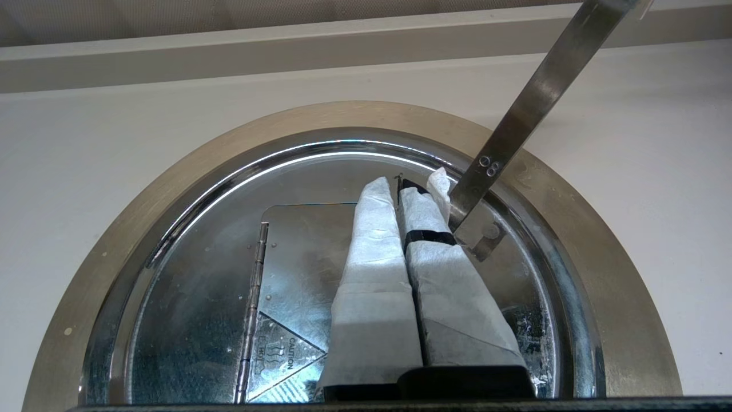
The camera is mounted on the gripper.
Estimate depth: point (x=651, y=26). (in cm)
Approximately 25.3 centimeters.
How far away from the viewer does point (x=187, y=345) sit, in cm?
The camera is 17.7 centimeters from point (x=187, y=345).
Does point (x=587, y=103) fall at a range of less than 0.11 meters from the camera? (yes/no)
No.
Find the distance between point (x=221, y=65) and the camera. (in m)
Point (x=221, y=65) sits about 0.259 meters away.
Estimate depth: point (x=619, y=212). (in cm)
Around 20.8 centimeters.
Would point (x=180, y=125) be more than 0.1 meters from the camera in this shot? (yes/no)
Yes.
